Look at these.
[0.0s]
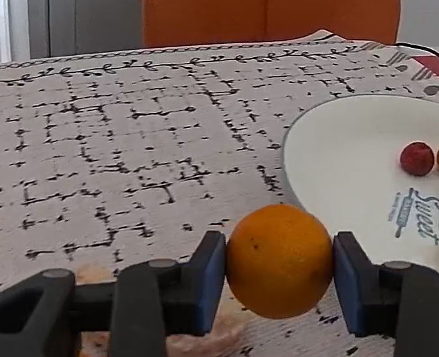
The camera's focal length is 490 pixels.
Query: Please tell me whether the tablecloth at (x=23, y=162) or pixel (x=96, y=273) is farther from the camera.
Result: The tablecloth at (x=23, y=162)
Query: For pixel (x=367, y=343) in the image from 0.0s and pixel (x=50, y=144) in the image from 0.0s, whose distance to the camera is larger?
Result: Pixel (x=50, y=144) in the image from 0.0s
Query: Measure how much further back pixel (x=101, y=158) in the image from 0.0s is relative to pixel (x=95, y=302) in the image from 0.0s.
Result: 22.4 cm
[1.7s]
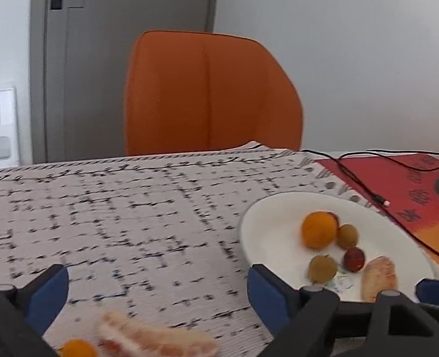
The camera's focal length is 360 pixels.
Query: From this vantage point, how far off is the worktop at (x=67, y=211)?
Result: 35.1 cm
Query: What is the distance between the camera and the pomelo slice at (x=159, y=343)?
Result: 21.8 cm
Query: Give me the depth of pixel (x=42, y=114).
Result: 149.1 cm
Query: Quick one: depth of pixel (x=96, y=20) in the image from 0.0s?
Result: 159.3 cm
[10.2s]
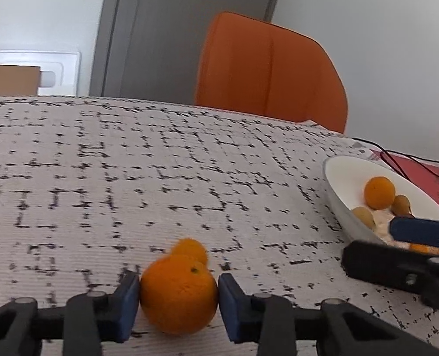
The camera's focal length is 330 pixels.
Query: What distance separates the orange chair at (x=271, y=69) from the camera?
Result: 81.7 cm
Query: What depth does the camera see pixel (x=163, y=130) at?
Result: 37.5 cm
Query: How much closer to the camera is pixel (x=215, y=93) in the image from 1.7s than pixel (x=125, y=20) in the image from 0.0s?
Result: 79.2 cm
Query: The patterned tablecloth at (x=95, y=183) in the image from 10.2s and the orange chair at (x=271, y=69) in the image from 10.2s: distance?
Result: 68.1 cm
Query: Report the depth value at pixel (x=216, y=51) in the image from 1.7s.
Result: 83.5 cm
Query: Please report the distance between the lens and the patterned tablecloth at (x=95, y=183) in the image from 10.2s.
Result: 24.8 cm
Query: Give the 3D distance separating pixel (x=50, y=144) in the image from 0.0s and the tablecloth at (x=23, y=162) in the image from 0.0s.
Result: 2.6 cm
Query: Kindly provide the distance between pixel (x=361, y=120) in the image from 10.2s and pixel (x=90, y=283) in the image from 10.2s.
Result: 120.8 cm
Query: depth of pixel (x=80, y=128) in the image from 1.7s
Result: 160.9 cm
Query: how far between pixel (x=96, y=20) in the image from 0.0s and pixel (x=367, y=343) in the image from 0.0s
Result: 158.6 cm
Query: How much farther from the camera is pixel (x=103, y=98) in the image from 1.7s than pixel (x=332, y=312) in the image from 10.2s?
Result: 151.8 cm
